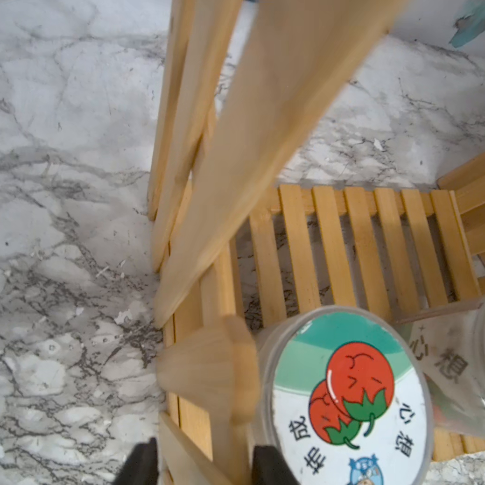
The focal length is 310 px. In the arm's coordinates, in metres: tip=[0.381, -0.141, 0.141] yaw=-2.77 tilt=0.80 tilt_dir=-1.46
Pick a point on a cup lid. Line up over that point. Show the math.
Cup lid: at (350, 395)
Spot straight below the gripper: (204, 458)
Error right in the picture ≈ 0.068 m
Error up in the picture ≈ 0.015 m
Picture right, in the arm's axes = (cos(yaw), sin(yaw)) = (cos(-2.77), sin(-2.77)) = (-0.932, -0.363)
Picture up, in the arm's axes = (-sin(yaw), cos(yaw)) = (0.363, -0.932)
Move = error right × picture right + error up × picture up = 0.068 × (-0.932, -0.363) + 0.015 × (0.363, -0.932) = (-0.058, -0.039) m
Target = tip + move = (0.381, -0.141) + (-0.058, -0.039) = (0.323, -0.180) m
Length of the move = √((-0.058)² + (-0.039)²) = 0.070 m
Lined up already (within 0.02 m)? 0.070 ≥ 0.02, so no
